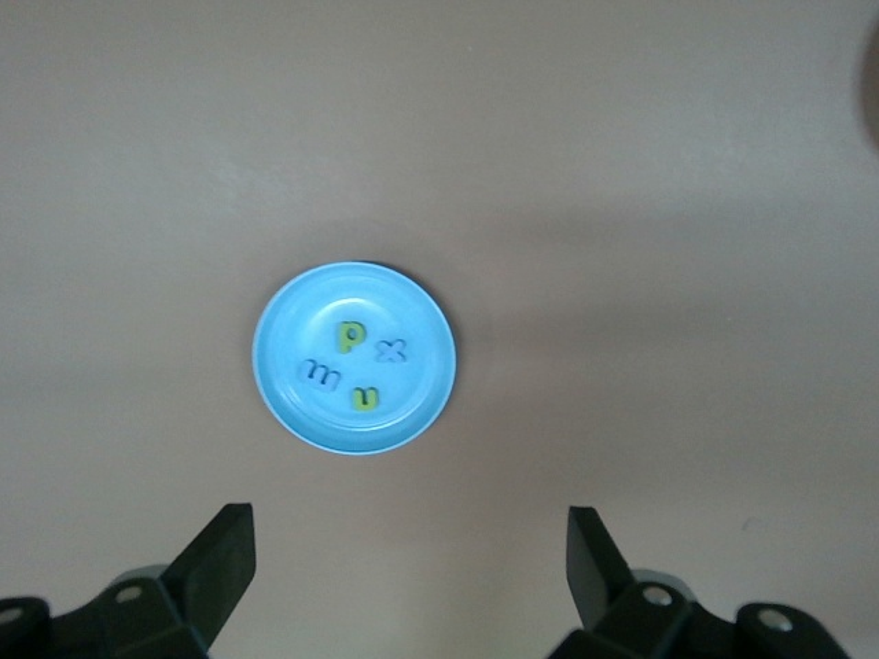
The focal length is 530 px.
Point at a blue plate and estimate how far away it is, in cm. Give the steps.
Pixel: (352, 342)
Endpoints: (253, 358), (455, 358)
Size in the image = 455 − 253 = 202 px
True size ≈ 20.0 cm
Distance from the camera = focal length × true size / size in the image = 530 × 20.0 / 202 = 52.5 cm
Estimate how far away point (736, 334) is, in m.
0.56
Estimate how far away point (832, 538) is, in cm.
62.3
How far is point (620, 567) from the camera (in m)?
0.12
